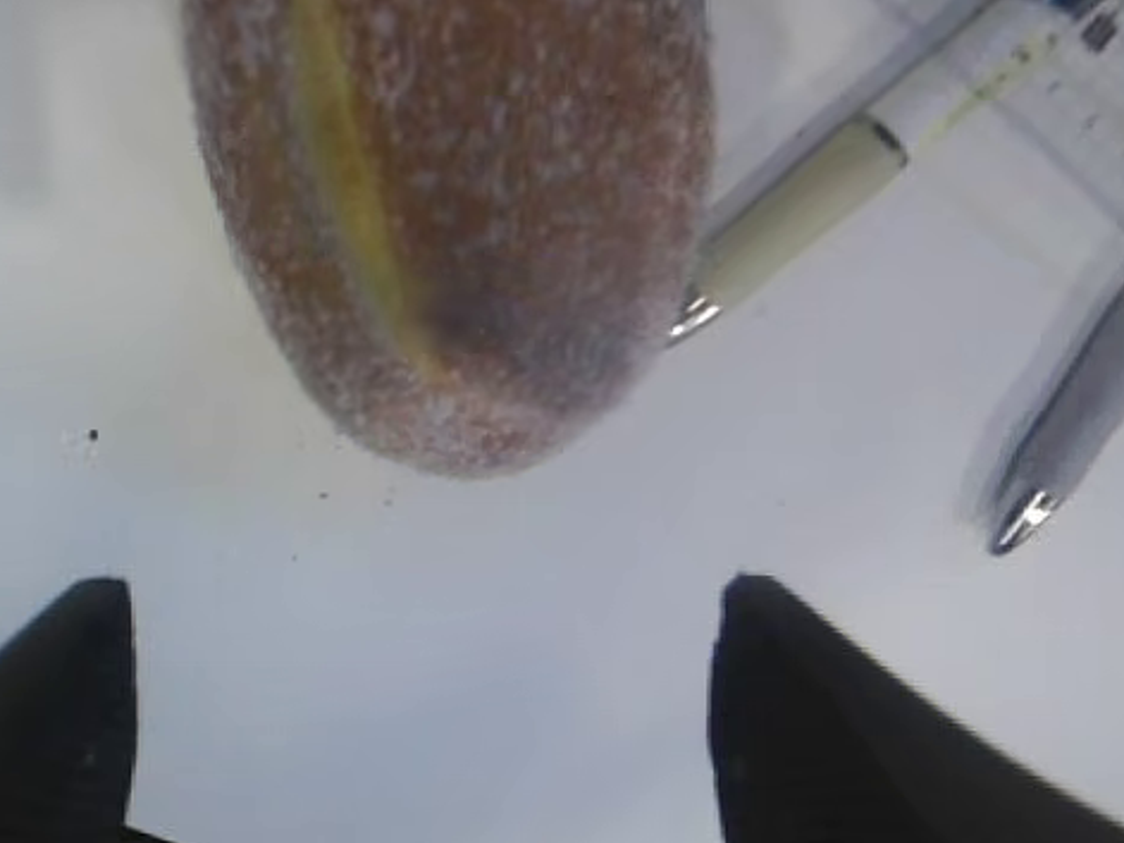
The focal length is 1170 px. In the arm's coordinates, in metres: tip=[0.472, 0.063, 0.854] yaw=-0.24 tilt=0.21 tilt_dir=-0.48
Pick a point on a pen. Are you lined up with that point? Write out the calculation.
Pen: at (1122, 354)
Where the gripper would land: (362, 467)
Offset right in the image: about 0.149 m
Offset up in the image: about -0.011 m, ignoring height (the point only appears above the landing spot because of the viewpoint)
Image right, in the arm's axes = (cos(yaw), sin(yaw)) = (cos(-0.24), sin(-0.24)) = (0.971, -0.238)
Image up, in the arm's axes = (-sin(yaw), cos(yaw)) = (0.238, 0.971)
Move = offset right * image right + offset up * image up = 0.149 * (0.971, -0.238) + (-0.011) * (0.238, 0.971) = (0.142, -0.046) m
Target = tip + move = (0.472, 0.063) + (0.142, -0.046) = (0.614, 0.017) m
Length of the move = sqrt(0.142^2 + (-0.046)^2) = 0.149 m
Lined up (within 0.02 m)? 0.149 >= 0.02, so no
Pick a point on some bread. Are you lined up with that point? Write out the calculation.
Bread: at (442, 15)
Where the gripper would land: (362, 467)
Offset right in the image: about 0.006 m
Offset up in the image: about 0.061 m
Image right, in the arm's axes = (cos(yaw), sin(yaw)) = (cos(-0.24), sin(-0.24)) = (0.971, -0.238)
Image up, in the arm's axes = (-sin(yaw), cos(yaw)) = (0.238, 0.971)
Move = offset right * image right + offset up * image up = 0.006 * (0.971, -0.238) + 0.061 * (0.238, 0.971) = (0.020, 0.058) m
Target = tip + move = (0.472, 0.063) + (0.020, 0.058) = (0.492, 0.121) m
Length of the move = sqrt(0.020^2 + 0.058^2) = 0.061 m
Lined up (within 0.02 m)? 0.061 >= 0.02, so no
